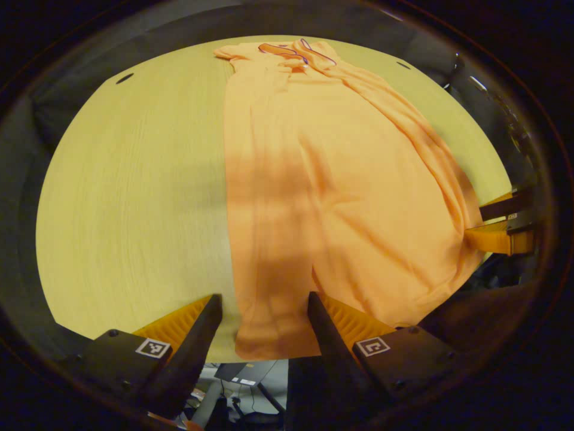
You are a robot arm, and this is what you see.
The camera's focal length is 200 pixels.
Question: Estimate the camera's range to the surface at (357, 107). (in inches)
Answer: 8.2 inches

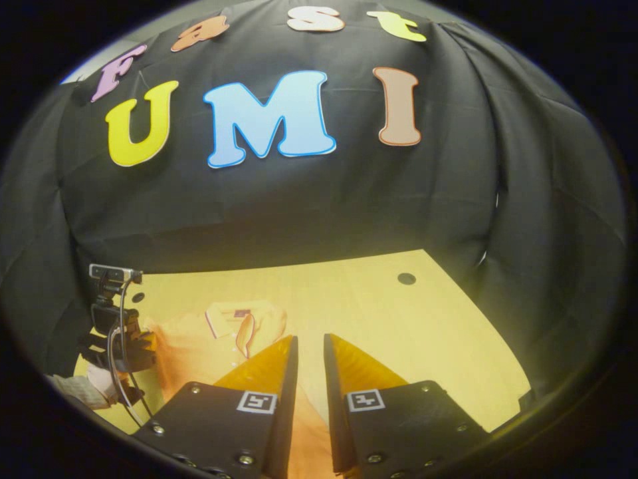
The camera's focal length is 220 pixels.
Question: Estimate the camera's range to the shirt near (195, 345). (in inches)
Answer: 14.1 inches

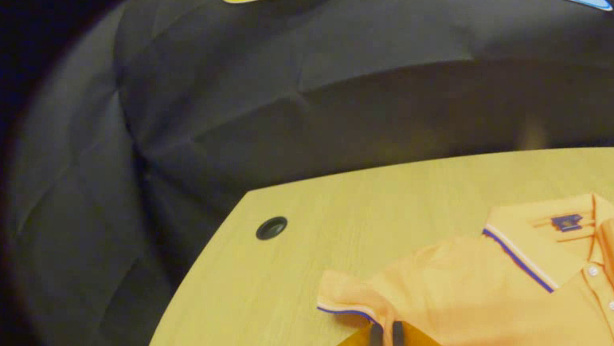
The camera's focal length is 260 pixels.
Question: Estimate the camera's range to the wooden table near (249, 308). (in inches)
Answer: 10.2 inches

